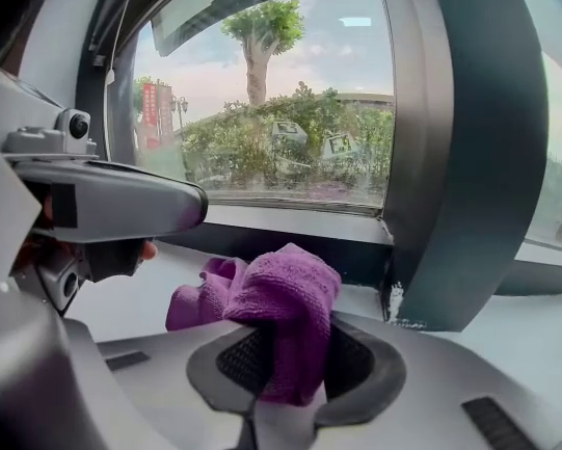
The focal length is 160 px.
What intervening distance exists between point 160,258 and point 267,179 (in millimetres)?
207

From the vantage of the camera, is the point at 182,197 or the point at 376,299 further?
the point at 376,299

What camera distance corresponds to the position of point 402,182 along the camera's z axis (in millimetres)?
104

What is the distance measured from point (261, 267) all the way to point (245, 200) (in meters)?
0.191

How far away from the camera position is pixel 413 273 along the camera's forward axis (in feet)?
0.227

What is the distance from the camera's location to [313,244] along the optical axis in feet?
0.465

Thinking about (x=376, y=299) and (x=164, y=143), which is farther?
(x=164, y=143)

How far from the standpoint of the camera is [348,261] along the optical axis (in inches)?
5.22

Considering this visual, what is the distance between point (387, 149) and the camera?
14.5cm

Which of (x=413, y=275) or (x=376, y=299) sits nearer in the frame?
(x=413, y=275)

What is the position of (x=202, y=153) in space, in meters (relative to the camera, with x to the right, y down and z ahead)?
(-0.153, -0.137, 0.277)

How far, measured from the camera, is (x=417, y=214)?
0.245 ft

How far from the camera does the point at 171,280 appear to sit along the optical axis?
0.559ft

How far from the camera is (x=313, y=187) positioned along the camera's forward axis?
0.213 meters

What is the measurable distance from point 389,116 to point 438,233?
15.5cm

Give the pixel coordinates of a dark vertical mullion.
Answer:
(469,166)

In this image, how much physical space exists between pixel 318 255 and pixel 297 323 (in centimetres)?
8.0

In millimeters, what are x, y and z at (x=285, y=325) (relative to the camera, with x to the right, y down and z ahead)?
(1, 51, 71)
